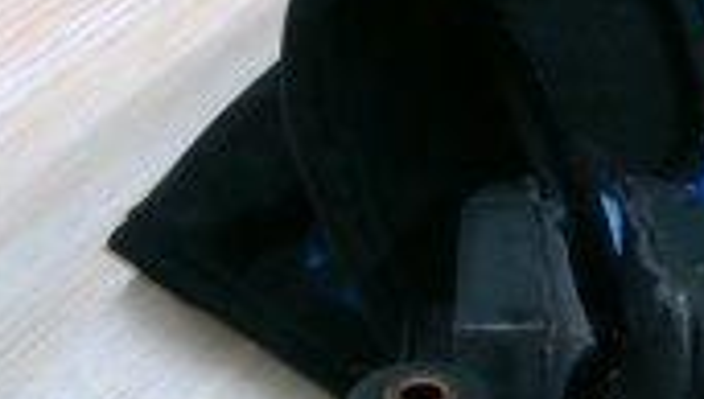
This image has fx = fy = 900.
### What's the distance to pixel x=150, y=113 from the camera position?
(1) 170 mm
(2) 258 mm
(1) 170 mm

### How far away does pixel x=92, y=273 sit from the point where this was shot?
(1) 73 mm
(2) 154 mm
(2) 154 mm

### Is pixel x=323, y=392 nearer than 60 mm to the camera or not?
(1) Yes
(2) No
(2) No

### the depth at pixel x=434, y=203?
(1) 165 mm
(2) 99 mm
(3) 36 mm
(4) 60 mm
(2) 99 mm

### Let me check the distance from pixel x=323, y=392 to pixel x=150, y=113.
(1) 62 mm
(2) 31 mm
(1) 62 mm

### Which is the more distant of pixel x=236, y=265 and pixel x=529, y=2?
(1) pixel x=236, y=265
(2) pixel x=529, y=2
(1) pixel x=236, y=265

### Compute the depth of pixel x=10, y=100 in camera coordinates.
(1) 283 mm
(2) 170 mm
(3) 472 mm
(2) 170 mm

